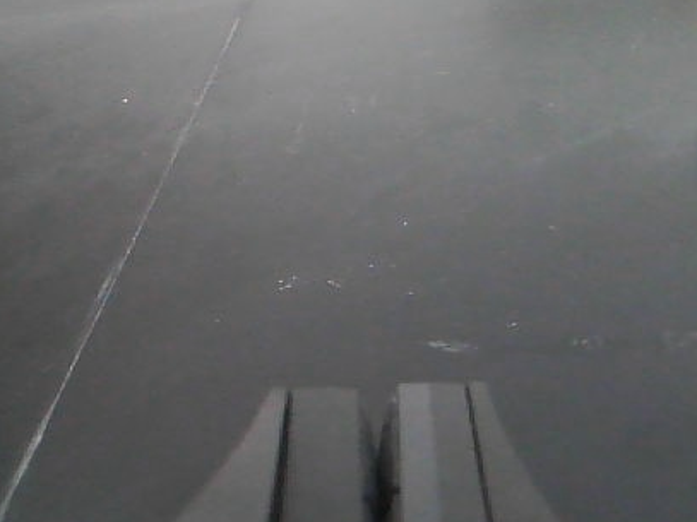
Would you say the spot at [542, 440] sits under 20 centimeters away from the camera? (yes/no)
no
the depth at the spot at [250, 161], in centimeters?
44.4 centimeters
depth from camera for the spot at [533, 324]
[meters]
0.310 meters
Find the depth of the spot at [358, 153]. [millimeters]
431 millimeters
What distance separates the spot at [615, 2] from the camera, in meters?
0.525 meters
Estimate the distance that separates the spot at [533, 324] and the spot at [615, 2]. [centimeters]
30.2 centimeters
